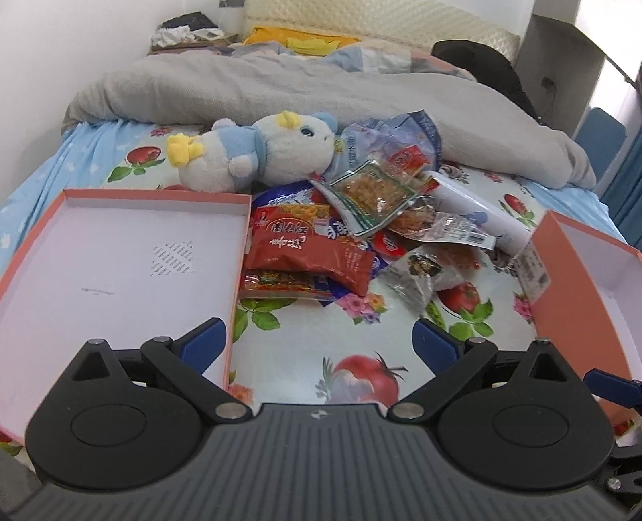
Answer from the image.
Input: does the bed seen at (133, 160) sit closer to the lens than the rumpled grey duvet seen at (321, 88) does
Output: yes
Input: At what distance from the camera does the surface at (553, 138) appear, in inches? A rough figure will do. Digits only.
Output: 28
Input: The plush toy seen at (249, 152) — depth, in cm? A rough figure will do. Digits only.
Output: 37
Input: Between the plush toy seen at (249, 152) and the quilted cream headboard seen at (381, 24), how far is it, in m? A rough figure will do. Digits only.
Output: 1.71
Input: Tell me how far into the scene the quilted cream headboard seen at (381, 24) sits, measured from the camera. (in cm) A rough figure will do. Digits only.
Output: 142
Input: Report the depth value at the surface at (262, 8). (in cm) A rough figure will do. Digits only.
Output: 138
